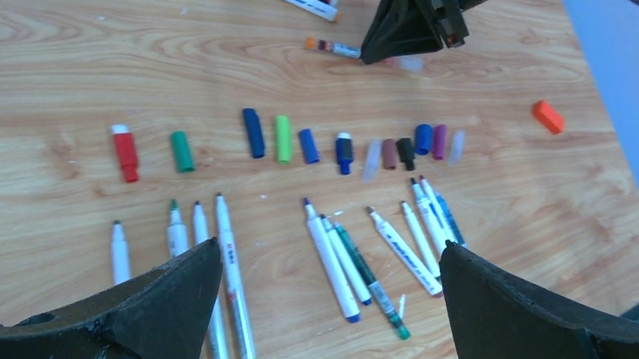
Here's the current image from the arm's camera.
Right now, the pen at (236, 293) is 0.149 meters from the gripper tips.
Aligning the TCP with the purple cap at (440, 131) requires a shift to the right.
